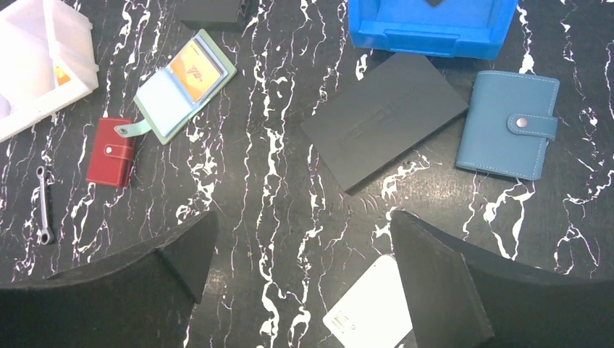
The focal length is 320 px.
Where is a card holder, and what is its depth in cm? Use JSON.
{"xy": [510, 125], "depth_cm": 30.9}
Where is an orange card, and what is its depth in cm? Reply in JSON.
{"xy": [195, 70], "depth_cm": 46.1}
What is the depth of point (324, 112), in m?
0.373
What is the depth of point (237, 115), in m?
0.439
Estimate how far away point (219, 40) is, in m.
0.468
